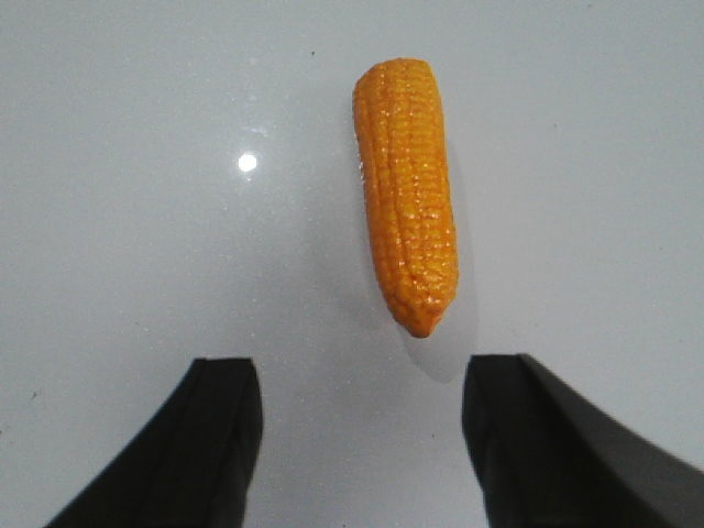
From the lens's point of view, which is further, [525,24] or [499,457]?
[525,24]

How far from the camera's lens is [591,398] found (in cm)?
24.4

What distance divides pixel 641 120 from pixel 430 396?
7.34 inches

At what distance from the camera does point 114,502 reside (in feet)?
0.245

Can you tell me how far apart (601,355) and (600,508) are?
193 mm

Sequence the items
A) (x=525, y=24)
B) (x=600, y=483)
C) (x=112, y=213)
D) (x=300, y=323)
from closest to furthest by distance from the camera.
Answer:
(x=600, y=483), (x=300, y=323), (x=112, y=213), (x=525, y=24)

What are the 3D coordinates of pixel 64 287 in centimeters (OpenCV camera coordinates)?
(-14.5, 1.9, 27.9)

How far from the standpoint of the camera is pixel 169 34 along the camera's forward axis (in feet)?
1.096

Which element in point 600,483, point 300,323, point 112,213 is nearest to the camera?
point 600,483

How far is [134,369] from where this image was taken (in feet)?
0.857

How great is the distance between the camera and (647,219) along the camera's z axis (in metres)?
0.272

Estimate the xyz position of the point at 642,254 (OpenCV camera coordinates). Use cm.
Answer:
(14.3, 0.2, 26.6)

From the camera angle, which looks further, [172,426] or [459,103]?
[459,103]

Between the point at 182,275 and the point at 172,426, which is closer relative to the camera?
the point at 172,426

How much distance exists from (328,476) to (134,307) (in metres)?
0.125

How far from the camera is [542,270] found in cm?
26.6

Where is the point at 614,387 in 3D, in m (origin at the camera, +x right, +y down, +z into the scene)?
(0.119, 0.061, 0.245)

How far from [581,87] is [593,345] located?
5.67 inches

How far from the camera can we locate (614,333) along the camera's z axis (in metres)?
0.253

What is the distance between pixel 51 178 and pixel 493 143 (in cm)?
24.3

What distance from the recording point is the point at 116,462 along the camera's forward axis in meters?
0.082

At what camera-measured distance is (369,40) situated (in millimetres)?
323

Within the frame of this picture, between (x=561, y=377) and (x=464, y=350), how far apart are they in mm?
44
